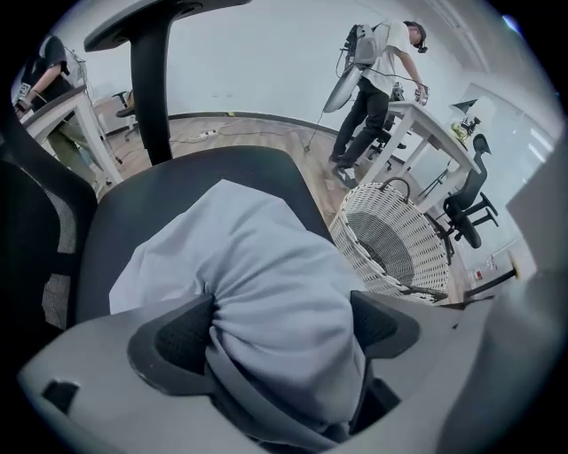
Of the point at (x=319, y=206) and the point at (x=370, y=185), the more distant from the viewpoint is the point at (x=319, y=206).
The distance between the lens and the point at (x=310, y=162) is 116 centimeters.
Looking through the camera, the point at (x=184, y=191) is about 16 centimeters away.
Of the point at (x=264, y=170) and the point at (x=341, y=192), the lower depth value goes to the point at (x=264, y=170).
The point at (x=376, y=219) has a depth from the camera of 50 centimeters.
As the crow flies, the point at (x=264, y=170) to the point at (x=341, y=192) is 95 centimeters.
